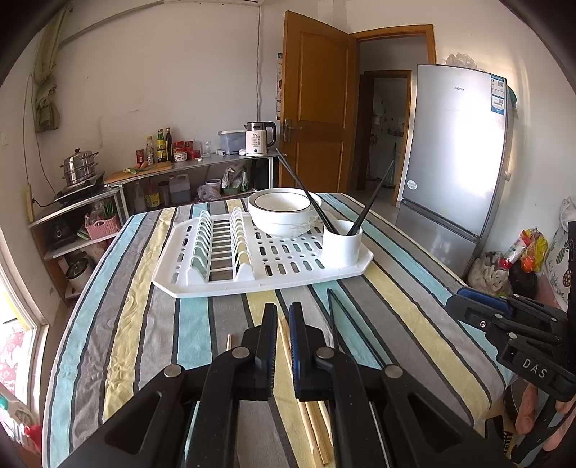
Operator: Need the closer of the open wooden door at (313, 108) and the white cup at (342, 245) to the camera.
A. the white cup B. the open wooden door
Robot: A
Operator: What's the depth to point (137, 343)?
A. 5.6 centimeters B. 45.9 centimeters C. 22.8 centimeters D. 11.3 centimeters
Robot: C
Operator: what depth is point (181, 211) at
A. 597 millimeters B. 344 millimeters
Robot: A
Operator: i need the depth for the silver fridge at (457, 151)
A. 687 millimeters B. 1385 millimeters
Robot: A
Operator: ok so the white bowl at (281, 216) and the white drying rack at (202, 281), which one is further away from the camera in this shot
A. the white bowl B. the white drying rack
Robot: A
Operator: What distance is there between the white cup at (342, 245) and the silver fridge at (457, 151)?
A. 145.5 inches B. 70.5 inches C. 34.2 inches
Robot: C
